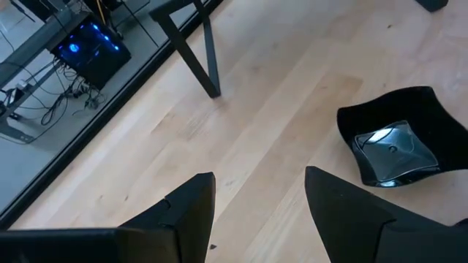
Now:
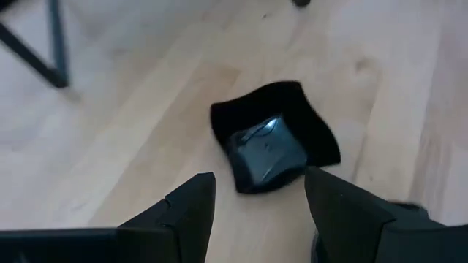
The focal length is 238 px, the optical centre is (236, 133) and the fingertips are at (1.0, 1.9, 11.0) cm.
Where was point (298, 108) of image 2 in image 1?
[428, 112]
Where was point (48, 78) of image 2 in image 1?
[206, 90]
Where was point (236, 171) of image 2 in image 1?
[360, 167]
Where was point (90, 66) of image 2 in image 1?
[235, 81]
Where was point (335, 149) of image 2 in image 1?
out of view
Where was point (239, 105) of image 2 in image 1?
[363, 110]
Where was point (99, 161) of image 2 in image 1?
[243, 151]
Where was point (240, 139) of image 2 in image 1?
[363, 140]
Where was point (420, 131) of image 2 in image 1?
out of view
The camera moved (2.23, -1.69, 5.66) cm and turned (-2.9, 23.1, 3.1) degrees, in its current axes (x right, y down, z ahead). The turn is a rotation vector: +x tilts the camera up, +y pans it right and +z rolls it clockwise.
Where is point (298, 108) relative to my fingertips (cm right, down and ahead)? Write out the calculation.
Same point in image 1: (428, 112)
Lens distortion: small
Without the rotation = (428, 112) rotated by (2.9, -23.1, -3.1) degrees = (303, 99)
Shift in y = 99 − 108 = -9 px, too small to triangulate
Depth by eye ≈ 21.7 cm
Right of the camera = (x − centre x) × depth / focal length = (298 − 236) × 21.7 / 238 = 5.7 cm
Down from the camera = (y − centre y) × depth / focal length = (108 − 133) × 21.7 / 238 = -2.3 cm
Offset = (right, down, depth) − fingertips = (5.7, -2.3, 21.7) − (1.0, 1.9, 11.0) = (4.7, -4.2, 10.7) cm
Would closing now pinch that exact spot? no
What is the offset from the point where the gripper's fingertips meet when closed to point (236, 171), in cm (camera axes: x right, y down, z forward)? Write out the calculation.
Same point in image 1: (360, 167)
Lens distortion: small
Without the rotation = (360, 167) rotated by (2.9, -23.1, -3.1) degrees = (255, 148)
Shift in y = 148 − 171 = -23 px
Pixels from centre = 148 − 133 = 15 px
Depth = (focal length × move down − pixels from centre × move ahead) / shift = (238 × (-1.69) − 15 × 5.66) / (-23) = (-402.22 − 84.9) / (-23) = -487.12 / (-23) = 21.2 cm
Right of the camera = (x − centre x) × depth / focal length = (236 − 236) × 21.2 / 238 = 0.0 cm
Down from the camera = (y − centre y) × depth / focal length = (171 − 133) × 21.2 / 238 = 3.4 cm
Offset = (right, down, depth) − fingertips = (0.0, 3.4, 21.2) − (1.0, 1.9, 11.0) = (-1.0, 1.5, 10.2) cm
Would closing now pinch that exact spot? no
